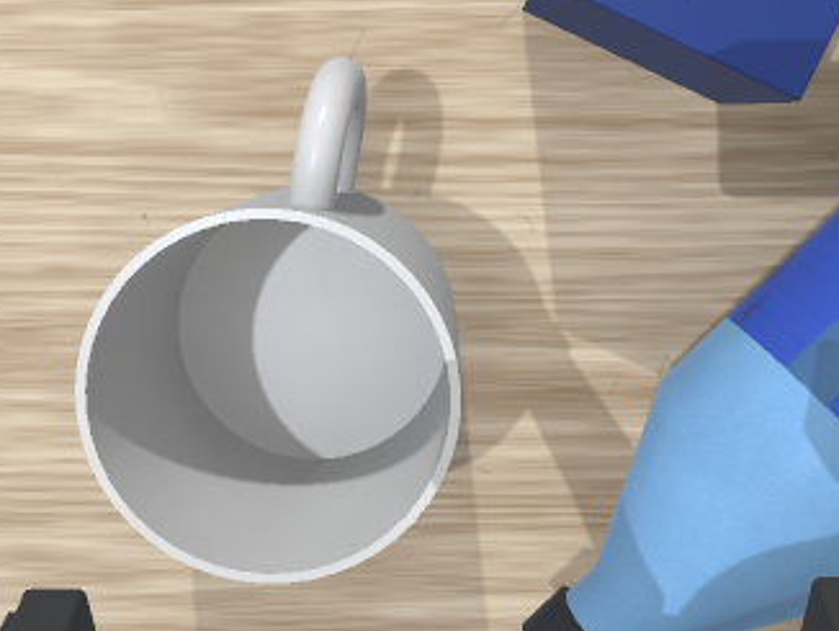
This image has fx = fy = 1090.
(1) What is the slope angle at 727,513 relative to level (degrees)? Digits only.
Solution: 36
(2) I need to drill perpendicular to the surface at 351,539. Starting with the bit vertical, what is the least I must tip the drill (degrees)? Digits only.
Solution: 89
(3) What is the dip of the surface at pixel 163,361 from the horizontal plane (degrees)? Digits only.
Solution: 90
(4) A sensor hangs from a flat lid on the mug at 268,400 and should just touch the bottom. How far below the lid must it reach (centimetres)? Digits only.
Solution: 7.3
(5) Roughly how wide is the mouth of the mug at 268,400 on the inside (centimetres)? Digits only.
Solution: 7.2
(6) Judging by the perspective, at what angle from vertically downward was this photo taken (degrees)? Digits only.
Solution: 11
